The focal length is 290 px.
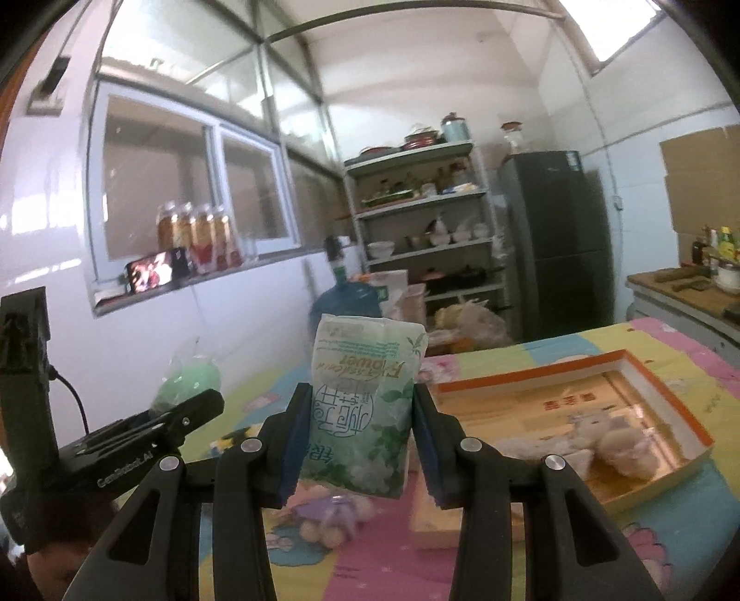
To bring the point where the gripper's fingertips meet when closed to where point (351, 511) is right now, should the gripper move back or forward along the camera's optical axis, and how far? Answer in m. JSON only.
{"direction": "forward", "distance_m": 0.076}

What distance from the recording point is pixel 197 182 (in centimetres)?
70.4

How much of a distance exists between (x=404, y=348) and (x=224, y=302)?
66.0 cm

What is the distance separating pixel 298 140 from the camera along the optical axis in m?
1.636

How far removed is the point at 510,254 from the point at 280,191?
5.796 ft

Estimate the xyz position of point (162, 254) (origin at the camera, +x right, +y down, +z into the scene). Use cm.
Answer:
(-41.9, -12.9, 47.4)

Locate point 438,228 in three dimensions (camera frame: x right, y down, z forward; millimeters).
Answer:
(529, -626, 1915)

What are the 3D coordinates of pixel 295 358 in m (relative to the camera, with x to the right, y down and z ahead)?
(-0.235, 0.144, 0.955)

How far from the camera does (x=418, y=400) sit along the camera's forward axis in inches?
3.99

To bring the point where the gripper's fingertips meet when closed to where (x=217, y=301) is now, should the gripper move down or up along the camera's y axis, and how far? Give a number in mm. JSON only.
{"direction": "up", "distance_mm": 73}

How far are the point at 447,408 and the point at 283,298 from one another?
0.730 m

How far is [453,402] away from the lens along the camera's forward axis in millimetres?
359

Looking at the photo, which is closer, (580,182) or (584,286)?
(580,182)

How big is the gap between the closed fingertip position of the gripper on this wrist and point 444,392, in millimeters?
268

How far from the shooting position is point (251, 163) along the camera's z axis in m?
1.029

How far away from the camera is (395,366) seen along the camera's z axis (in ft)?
0.356

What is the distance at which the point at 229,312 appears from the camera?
2.205 feet

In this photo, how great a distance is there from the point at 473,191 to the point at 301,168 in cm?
119.4

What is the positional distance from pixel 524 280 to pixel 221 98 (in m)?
2.191

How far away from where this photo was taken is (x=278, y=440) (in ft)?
0.254

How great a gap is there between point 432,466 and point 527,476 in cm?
2.8

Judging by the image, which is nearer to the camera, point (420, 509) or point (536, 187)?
point (420, 509)

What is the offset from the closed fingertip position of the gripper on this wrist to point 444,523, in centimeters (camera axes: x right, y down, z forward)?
(6.6, 13.8, 5.7)

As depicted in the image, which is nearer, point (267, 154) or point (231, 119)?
point (231, 119)

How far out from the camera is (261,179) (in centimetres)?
109.7

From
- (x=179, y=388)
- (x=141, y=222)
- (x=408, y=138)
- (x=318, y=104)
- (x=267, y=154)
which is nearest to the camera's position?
(x=179, y=388)

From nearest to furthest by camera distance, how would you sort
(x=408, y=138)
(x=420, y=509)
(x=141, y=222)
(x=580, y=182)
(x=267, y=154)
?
(x=420, y=509), (x=141, y=222), (x=267, y=154), (x=580, y=182), (x=408, y=138)
